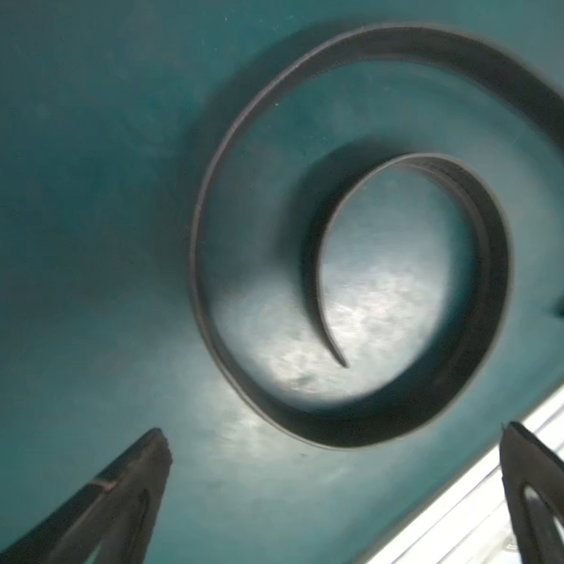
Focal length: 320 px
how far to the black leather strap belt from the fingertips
150 mm
